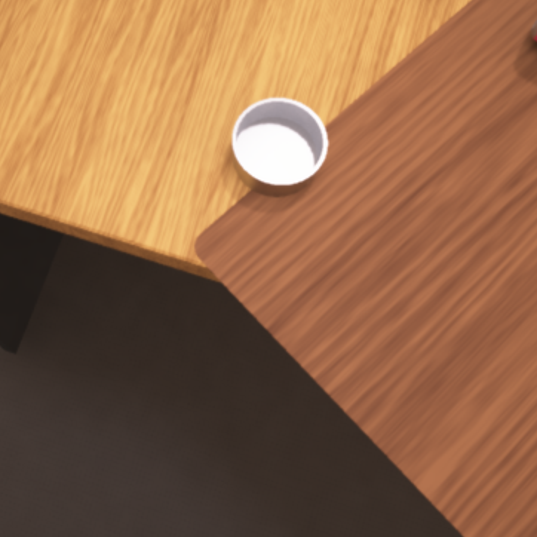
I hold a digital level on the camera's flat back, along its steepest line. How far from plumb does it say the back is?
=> 73 deg.
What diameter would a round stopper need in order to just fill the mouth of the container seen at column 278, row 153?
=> 6 cm.
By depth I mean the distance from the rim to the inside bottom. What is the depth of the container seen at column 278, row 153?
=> 2 cm.
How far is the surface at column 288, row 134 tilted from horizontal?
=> 0 deg.
